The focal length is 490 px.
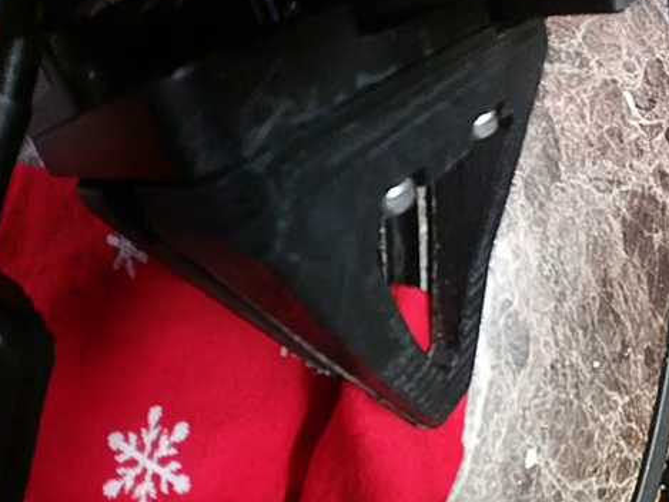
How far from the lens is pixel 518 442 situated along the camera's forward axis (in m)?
0.12

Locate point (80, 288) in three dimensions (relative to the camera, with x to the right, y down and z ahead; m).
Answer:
(-0.059, 0.008, 0.104)

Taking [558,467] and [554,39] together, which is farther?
[554,39]

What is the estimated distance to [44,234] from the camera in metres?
0.11

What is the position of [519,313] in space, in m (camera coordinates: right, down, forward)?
(0.050, 0.017, 0.126)

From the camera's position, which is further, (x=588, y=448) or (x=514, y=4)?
(x=588, y=448)

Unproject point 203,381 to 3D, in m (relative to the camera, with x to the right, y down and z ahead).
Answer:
(-0.029, 0.029, 0.104)

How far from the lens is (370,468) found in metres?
0.08

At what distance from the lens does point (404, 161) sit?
5.3cm

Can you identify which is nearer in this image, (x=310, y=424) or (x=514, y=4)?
(x=514, y=4)

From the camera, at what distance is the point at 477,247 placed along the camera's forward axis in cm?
8.2

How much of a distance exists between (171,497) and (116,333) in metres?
0.04

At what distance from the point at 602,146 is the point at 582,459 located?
0.10m

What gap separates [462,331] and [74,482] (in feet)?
0.30

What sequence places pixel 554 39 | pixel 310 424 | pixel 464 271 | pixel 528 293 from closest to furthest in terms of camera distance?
pixel 464 271 → pixel 310 424 → pixel 528 293 → pixel 554 39

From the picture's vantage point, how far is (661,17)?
179mm

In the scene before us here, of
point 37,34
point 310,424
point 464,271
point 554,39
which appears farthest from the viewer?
point 554,39

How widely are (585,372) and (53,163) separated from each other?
0.14m

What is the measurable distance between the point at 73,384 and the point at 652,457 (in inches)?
6.44

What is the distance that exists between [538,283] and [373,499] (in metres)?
0.08

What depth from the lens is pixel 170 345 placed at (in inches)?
4.16

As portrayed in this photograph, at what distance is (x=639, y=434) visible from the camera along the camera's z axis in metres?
0.12

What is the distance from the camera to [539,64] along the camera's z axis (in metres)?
0.07
